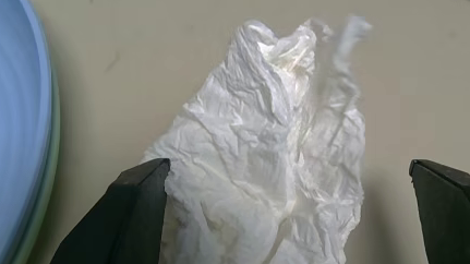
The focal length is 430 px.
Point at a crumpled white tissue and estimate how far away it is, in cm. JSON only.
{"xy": [277, 181], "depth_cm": 12.2}
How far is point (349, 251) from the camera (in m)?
0.14
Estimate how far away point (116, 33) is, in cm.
16.8
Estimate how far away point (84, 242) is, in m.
0.08
